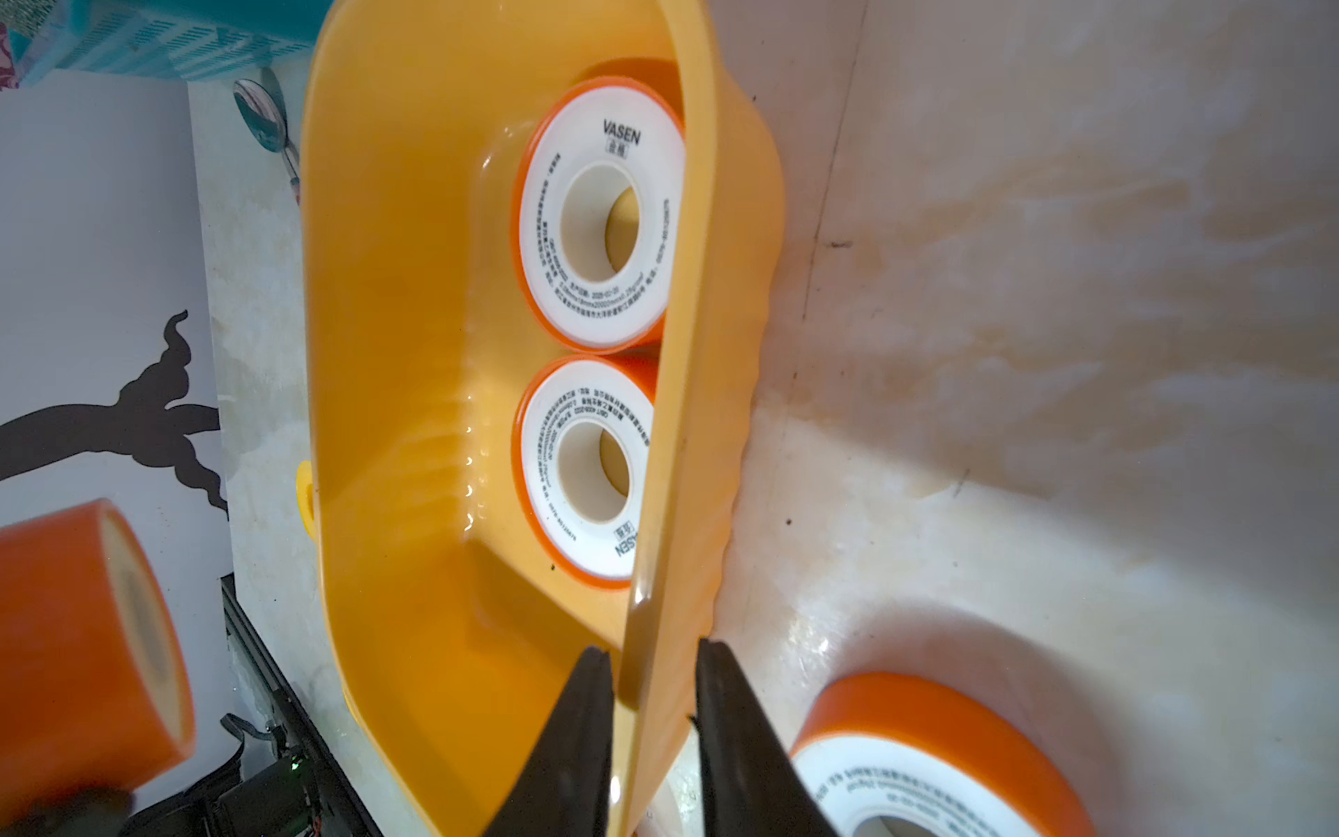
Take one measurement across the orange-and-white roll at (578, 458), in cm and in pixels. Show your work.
Physical size ~ 6.9 cm
Edges: (565, 567), (591, 356)
Size in the image = sqrt((591 - 565)**2 + (567 - 356)**2) = 213 px
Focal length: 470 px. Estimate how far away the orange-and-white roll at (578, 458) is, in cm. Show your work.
Depth = focal length * physical size / size in the image = 470 * 6.9 / 213 = 15.2 cm
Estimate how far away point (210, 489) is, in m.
0.59
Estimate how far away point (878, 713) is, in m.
0.12
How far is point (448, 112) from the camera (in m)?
0.17
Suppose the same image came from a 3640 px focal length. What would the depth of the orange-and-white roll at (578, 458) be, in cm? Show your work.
Depth = focal length * physical size / size in the image = 3640 * 6.9 / 213 = 117.9 cm
